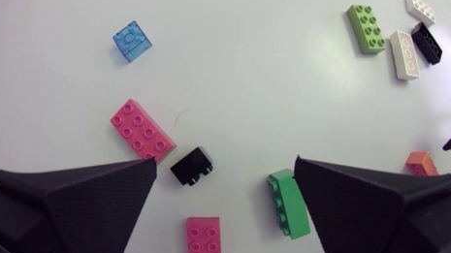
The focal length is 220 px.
Given the red brick at column 144, row 128 and the small black brick at column 190, row 166, the object that is smaller in reality is the small black brick.
Toward the red brick at column 144, row 128, the small black brick at column 190, row 166 must move in the image in this vertical direction: up.
To be horizontally centred in the photo, the red brick at column 144, row 128 would need to move right.
